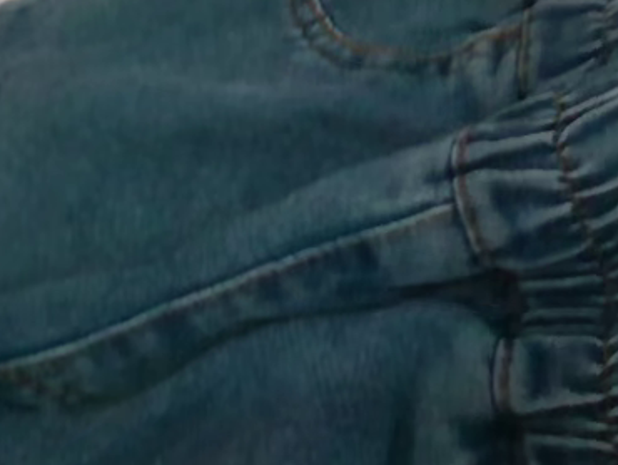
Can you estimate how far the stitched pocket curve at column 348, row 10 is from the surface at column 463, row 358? Approx. 132 mm
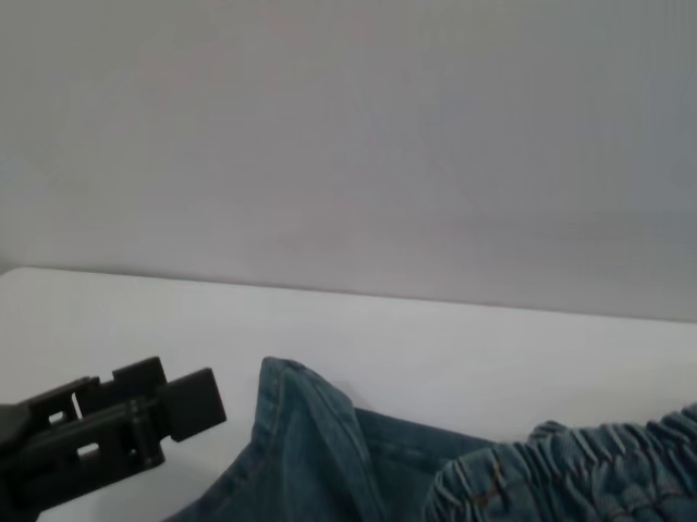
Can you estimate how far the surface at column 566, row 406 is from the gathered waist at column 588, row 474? Approx. 100 mm
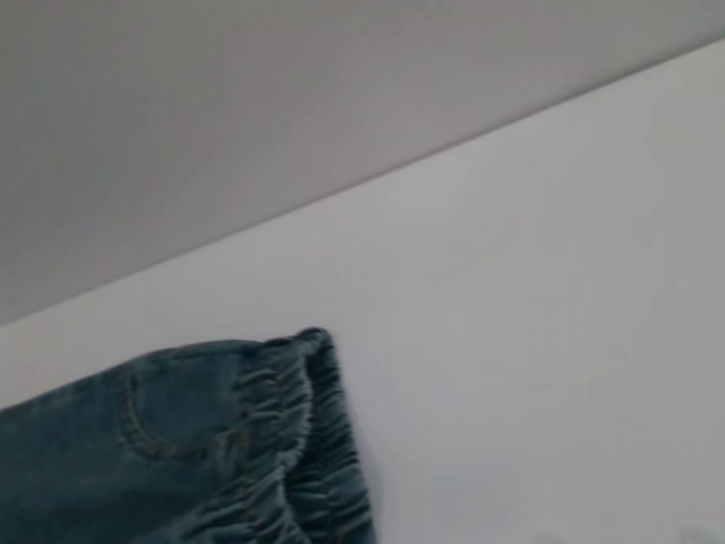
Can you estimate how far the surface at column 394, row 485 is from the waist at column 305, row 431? Approx. 49 mm
